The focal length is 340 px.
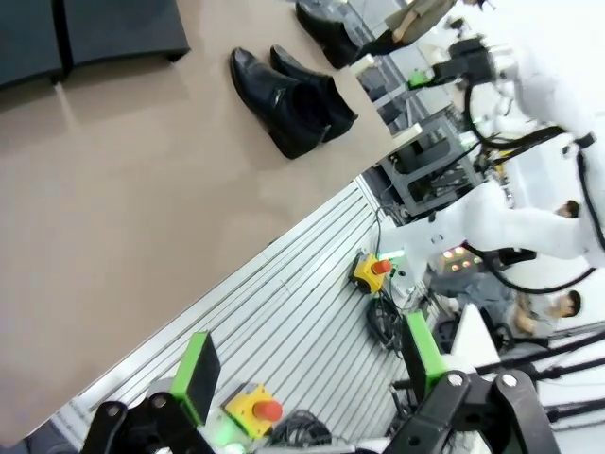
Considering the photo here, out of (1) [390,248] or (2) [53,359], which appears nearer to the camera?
(2) [53,359]

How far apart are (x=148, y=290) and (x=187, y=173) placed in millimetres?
193

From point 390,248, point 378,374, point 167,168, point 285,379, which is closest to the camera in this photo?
point 167,168

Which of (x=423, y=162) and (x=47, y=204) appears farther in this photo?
(x=423, y=162)

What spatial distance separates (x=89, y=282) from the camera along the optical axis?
0.354 meters

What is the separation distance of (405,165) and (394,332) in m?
2.287

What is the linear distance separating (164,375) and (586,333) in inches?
128.50

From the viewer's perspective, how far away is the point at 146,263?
0.416 meters

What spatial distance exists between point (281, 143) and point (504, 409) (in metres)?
0.619

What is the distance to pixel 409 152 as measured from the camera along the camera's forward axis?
2.902m

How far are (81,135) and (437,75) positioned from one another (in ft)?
1.871

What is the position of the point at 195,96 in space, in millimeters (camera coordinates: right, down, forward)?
(-195, -243, 557)

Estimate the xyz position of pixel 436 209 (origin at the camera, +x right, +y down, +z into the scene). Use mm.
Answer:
(1130, -199, 2806)

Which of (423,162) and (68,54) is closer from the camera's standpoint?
(68,54)

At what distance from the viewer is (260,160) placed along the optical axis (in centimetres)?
62.0

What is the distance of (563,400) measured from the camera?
1712 mm

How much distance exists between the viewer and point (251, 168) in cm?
59.8

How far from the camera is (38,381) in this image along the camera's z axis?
0.887 ft

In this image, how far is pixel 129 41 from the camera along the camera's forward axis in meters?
0.407

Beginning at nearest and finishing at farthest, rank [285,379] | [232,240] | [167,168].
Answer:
[167,168]
[232,240]
[285,379]

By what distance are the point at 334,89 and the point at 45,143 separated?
59.3 cm

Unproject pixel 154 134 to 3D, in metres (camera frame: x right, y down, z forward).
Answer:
(-0.231, -0.150, 0.479)

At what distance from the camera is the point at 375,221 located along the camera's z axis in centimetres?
108.3
